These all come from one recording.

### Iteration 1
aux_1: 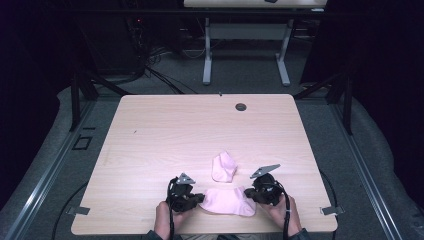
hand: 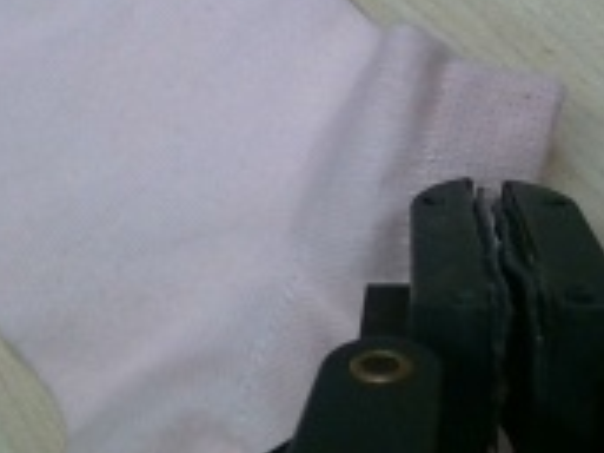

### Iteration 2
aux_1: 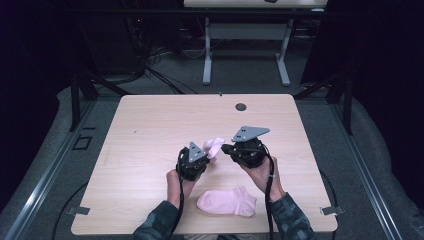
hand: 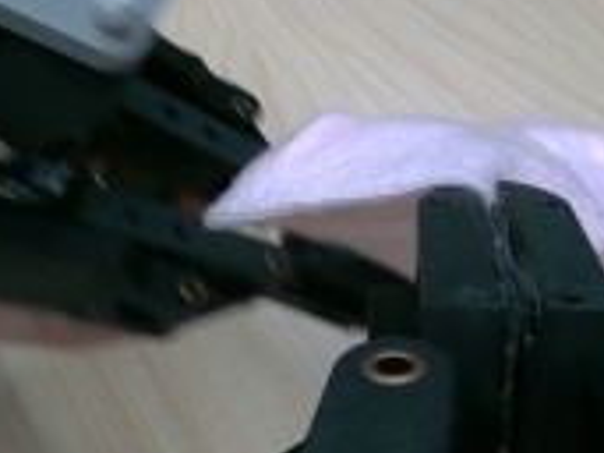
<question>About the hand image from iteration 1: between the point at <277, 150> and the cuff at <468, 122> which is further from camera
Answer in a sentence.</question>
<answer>Between the cuff at <468, 122> and the point at <277, 150>, the one that lies farther from the camera is the point at <277, 150>.</answer>
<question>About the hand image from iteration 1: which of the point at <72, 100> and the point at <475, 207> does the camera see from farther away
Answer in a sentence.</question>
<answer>Between the point at <72, 100> and the point at <475, 207>, the object deeper in the scene is the point at <72, 100>.</answer>
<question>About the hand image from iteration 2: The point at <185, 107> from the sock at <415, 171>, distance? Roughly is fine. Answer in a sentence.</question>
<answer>The distance from the point at <185, 107> to the sock at <415, 171> is 3 inches.</answer>
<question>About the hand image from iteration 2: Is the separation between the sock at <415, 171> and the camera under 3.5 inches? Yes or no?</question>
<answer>no</answer>
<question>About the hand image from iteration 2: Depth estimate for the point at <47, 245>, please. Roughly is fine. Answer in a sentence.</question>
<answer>The point at <47, 245> is at a depth of 6 inches.</answer>
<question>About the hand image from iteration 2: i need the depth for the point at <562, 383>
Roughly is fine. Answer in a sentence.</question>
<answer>The range from the camera to the point at <562, 383> is 3 inches.</answer>
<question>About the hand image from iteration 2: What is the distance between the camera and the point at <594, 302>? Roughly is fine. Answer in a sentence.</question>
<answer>Judging by eye, the point at <594, 302> is 3 inches from the camera.</answer>
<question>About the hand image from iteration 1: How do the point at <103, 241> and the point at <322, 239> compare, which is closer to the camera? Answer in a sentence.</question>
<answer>When the point at <103, 241> and the point at <322, 239> are compared by distance to the camera, the closer is the point at <322, 239>.</answer>
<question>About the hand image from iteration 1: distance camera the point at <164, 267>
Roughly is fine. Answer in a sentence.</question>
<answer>The point at <164, 267> lies at roughly 5 inches from the camera.</answer>
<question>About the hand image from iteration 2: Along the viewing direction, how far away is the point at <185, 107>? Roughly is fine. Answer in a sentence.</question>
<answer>From where the picture was taken, the point at <185, 107> is about 8 inches away.</answer>
